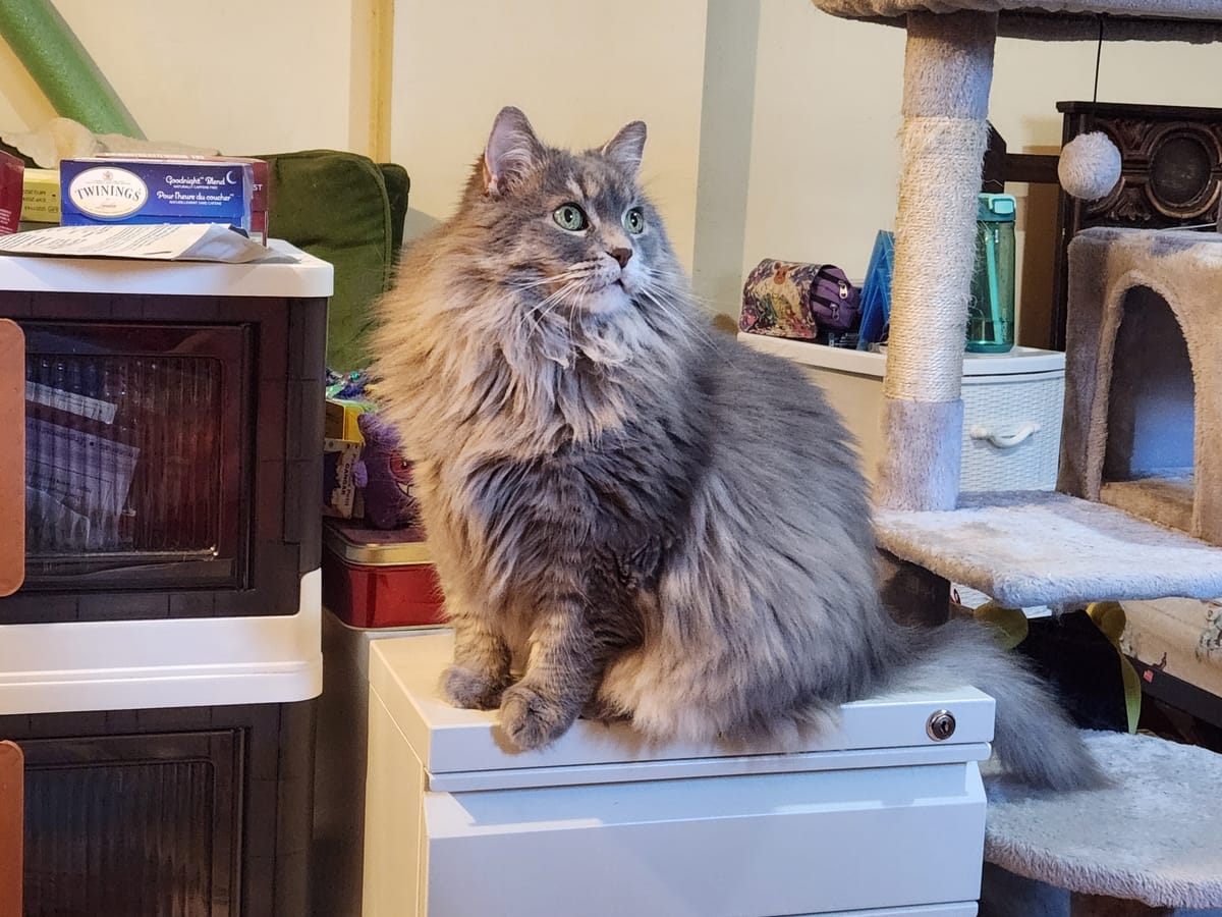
The camera sees the teal water bottle at a depth of 2.59 m.
The camera sees the green couch cushion at a depth of 2.19 m.
The camera sees the red tin box @ (379, 576) at a depth of 1.91 m.
The camera sees the purple handbag at a depth of 2.54 m.
The camera sees the white wicker basket at a depth of 2.51 m.
The camera sees point (1054, 785) at a depth of 1.87 m.
